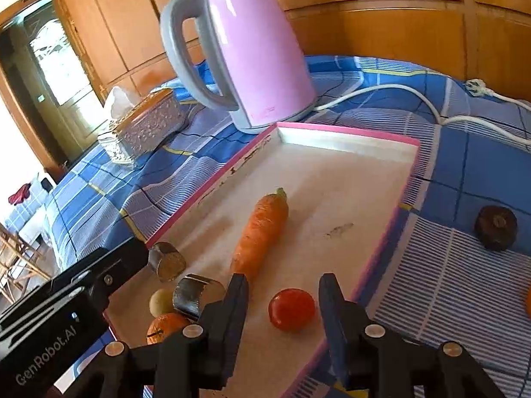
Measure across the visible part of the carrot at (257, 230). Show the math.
Real size: about 2.8 cm
Edges: (245, 225), (276, 240)
Size in pixels = sqrt((276 - 245)^2 + (240 - 225)^2) = 34 px
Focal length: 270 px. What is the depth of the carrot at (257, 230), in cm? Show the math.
Depth = focal length * real size / size in pixels = 270 * 2.8 / 34 = 22.2 cm
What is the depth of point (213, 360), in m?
0.07
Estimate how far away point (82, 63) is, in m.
1.70
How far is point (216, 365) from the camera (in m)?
0.07
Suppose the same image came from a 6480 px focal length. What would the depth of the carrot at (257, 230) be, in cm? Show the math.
Depth = focal length * real size / size in pixels = 6480 * 2.8 / 34 = 533.6 cm
